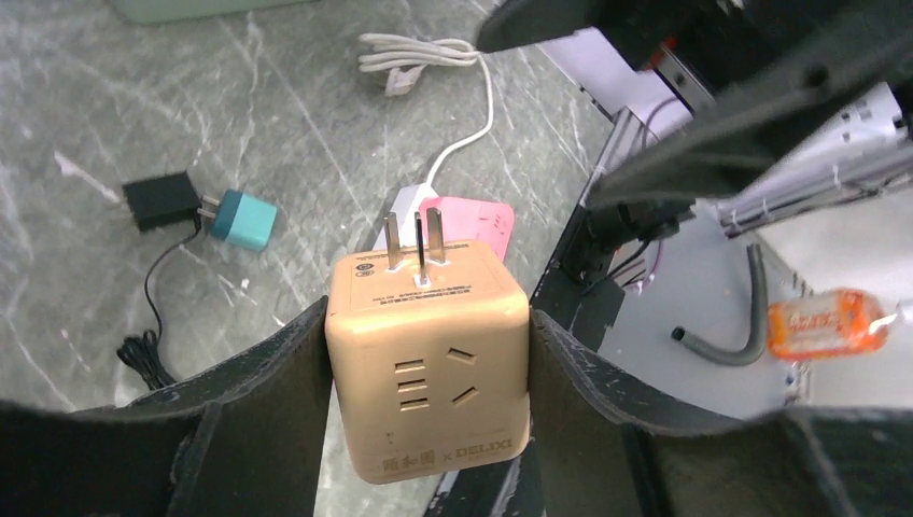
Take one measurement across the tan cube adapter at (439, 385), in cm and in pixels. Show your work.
Physical size ≈ 7.1 cm
Opposite edges: (413, 247), (455, 470)
Apparent size = √((455 - 413)² + (470 - 247)²) = 227 px
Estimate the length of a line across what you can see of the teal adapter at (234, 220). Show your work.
Physical size ≈ 4.4 cm
Opposite edges: (228, 241), (244, 193)
Apparent size = √((244 - 228)² + (241 - 193)²) = 51 px
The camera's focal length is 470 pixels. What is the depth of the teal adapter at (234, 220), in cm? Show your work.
Distance from the camera = focal length · physical size / apparent size = 470 · 4.4 / 51 = 40.5 cm
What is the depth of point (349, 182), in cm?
49.6
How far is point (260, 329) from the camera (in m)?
0.405
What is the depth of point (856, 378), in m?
0.883
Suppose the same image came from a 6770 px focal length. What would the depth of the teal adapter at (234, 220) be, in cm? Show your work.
Distance from the camera = focal length · physical size / apparent size = 6770 · 4.4 / 51 = 584.1 cm
